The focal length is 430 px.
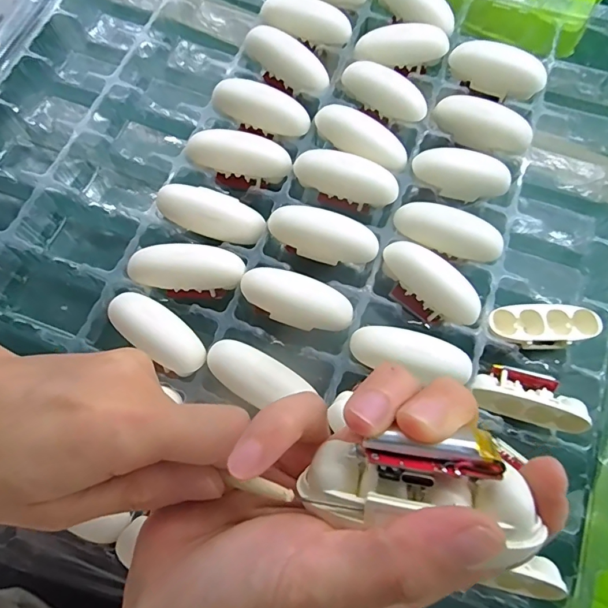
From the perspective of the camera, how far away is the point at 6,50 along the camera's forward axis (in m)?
0.305

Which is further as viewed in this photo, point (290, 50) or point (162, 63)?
point (162, 63)

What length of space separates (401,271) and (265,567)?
7.48 inches

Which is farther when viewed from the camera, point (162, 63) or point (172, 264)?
point (162, 63)

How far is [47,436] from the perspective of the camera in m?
0.121

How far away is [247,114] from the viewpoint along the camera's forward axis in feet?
0.959

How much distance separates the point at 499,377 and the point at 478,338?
29 mm

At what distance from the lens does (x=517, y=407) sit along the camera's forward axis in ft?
0.803

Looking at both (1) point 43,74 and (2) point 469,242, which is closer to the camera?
(2) point 469,242

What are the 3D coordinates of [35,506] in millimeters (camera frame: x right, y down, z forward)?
(-77, 58, 123)

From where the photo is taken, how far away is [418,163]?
283 mm

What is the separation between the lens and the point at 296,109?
28.9 centimetres

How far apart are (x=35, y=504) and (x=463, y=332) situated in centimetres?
21.6

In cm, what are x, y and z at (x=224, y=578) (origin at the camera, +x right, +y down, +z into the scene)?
(-2.1, 7.3, 11.4)

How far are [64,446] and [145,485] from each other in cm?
2.6

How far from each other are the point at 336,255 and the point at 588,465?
178 millimetres

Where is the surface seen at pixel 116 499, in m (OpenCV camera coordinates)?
(-0.056, 0.058, 0.128)

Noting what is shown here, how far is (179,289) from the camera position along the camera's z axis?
0.259 m

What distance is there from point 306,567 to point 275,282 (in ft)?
0.525

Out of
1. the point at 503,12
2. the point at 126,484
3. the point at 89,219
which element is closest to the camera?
the point at 126,484

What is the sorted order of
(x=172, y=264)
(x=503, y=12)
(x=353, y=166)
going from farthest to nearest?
1. (x=503, y=12)
2. (x=353, y=166)
3. (x=172, y=264)

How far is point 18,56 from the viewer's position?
30.7 cm

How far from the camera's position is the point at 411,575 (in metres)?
0.100
